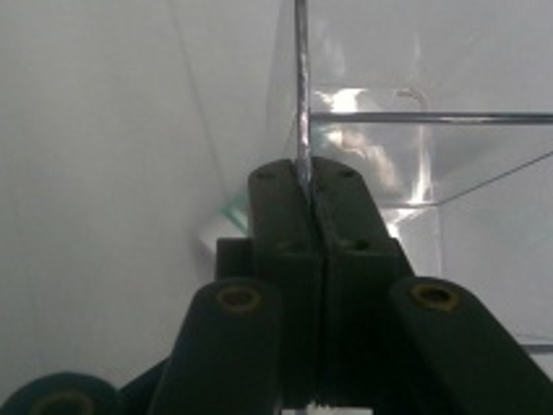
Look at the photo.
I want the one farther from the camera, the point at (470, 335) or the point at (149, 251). My answer is the point at (149, 251).
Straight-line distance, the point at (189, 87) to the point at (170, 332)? ~11.3 cm
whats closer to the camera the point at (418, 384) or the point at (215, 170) The point at (418, 384) is in front.
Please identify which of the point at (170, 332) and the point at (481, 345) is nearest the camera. I'd say the point at (481, 345).
